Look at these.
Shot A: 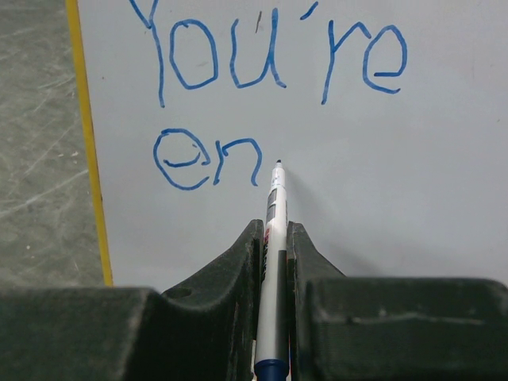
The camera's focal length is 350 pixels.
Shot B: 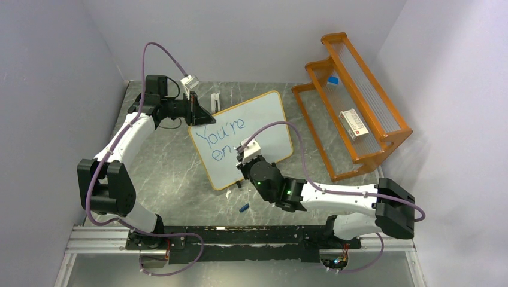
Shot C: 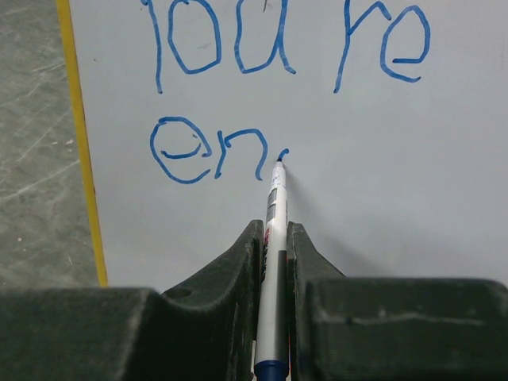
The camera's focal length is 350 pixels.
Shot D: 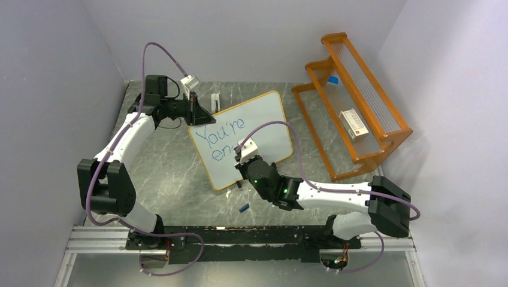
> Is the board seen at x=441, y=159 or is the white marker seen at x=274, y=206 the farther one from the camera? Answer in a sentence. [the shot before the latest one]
The board is more distant.
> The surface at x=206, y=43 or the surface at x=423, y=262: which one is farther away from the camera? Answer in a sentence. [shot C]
That's the surface at x=423, y=262.
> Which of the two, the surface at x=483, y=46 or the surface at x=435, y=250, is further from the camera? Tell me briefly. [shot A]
The surface at x=435, y=250, I'd say.
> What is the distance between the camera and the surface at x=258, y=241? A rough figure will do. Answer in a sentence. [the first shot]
It's 0.12 meters away.
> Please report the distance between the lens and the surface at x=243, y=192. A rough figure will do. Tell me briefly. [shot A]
Roughly 0.23 meters.
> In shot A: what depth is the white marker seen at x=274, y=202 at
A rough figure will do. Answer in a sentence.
I'd say 0.17 meters.
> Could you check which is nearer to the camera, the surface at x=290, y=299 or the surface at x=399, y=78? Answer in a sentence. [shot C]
The surface at x=290, y=299 is the nearer one.
